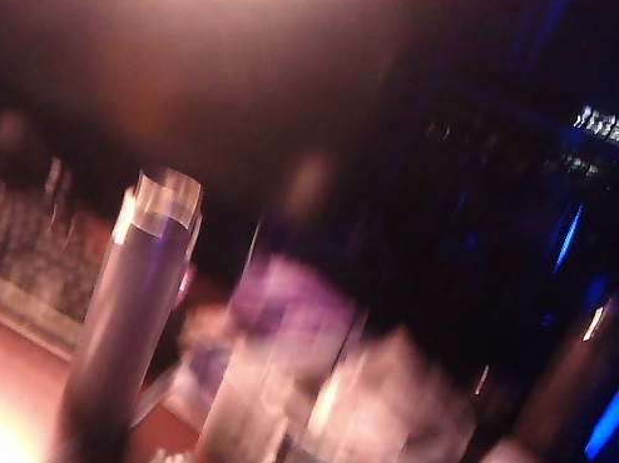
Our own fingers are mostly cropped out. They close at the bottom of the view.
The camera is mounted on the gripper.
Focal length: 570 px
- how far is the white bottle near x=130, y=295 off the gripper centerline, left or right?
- left 72 mm
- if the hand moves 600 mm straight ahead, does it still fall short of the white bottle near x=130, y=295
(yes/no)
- no
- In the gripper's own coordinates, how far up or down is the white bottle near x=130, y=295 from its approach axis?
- down 186 mm
